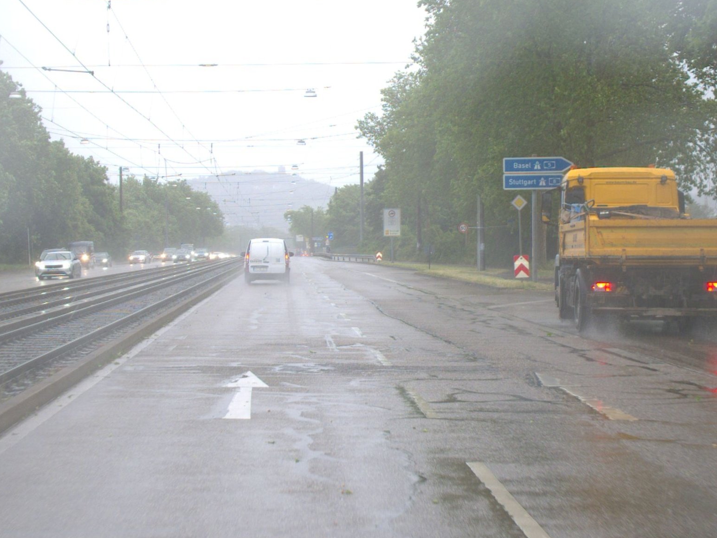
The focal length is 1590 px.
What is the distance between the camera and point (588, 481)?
1058 centimetres

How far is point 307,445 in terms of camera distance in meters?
12.2

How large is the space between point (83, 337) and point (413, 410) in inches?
575

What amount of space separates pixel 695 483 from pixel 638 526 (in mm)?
1651

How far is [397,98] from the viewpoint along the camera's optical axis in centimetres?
5746

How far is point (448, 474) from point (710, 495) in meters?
1.77

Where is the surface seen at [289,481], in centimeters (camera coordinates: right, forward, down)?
(-45, 1042, 138)

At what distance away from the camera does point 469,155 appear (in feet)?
230

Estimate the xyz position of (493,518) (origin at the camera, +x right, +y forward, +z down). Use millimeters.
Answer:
(771, 9103, 1414)

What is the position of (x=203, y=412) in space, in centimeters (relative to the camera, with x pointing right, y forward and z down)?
(-142, 1454, 131)

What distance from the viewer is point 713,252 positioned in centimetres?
2583

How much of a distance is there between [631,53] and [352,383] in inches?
2020

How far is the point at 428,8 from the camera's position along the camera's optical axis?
5700 centimetres

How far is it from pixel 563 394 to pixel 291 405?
3045 mm

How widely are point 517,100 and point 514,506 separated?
192 feet

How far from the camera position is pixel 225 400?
1571cm

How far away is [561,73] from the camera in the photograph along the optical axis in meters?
64.8

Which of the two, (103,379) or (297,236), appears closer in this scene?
(103,379)

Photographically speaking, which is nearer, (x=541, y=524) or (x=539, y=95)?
(x=541, y=524)

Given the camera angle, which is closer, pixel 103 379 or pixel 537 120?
pixel 103 379

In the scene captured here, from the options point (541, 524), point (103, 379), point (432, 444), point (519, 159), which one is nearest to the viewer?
point (541, 524)

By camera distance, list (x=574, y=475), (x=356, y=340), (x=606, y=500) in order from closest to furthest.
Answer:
(x=606, y=500), (x=574, y=475), (x=356, y=340)

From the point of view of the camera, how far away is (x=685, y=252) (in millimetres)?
25825
